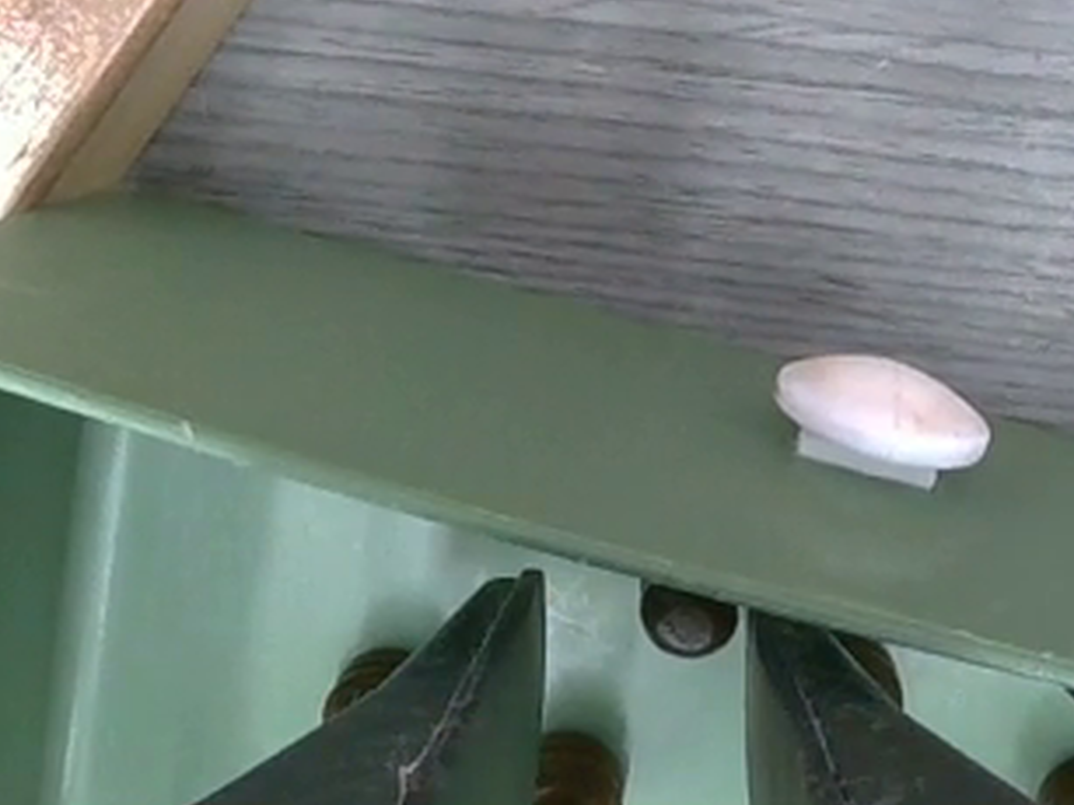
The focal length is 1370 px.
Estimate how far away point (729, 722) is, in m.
0.185
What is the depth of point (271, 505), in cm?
17.7
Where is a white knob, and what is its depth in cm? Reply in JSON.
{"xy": [879, 414], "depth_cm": 12.8}
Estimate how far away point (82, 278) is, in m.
0.126
